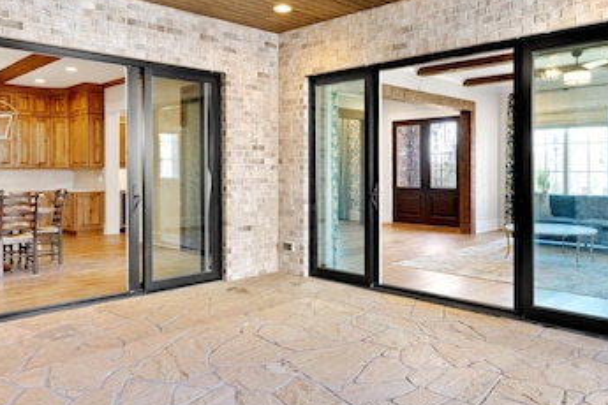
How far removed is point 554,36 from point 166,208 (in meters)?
3.97

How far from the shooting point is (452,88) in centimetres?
941

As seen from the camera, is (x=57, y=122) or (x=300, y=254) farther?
(x=57, y=122)

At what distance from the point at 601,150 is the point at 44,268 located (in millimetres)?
6214

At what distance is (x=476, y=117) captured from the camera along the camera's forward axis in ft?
33.0

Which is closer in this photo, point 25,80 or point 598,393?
point 598,393

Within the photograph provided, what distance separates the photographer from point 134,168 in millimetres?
5264

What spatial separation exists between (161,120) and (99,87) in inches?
193

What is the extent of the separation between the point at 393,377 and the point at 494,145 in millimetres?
8172

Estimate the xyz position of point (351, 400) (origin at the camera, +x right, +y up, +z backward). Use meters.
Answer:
(0.27, -1.06, -2.97)

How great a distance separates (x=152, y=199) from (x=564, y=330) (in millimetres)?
3859

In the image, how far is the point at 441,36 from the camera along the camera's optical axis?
15.2 feet

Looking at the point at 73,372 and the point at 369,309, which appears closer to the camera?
the point at 73,372

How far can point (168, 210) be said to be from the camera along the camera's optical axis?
5618 mm

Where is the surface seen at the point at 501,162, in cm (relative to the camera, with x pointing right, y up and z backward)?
(401, 82, -1055)

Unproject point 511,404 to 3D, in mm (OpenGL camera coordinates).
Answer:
(1110, -1060, -2875)

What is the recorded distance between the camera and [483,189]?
33.5 feet

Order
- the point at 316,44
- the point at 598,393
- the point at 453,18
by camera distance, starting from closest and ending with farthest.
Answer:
the point at 598,393 → the point at 453,18 → the point at 316,44

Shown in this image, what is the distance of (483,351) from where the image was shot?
12.0 ft

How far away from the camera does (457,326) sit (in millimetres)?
4205

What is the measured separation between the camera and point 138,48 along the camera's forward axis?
5106 mm

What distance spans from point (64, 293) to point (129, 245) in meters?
0.81

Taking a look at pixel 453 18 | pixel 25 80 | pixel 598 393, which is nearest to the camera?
pixel 598 393
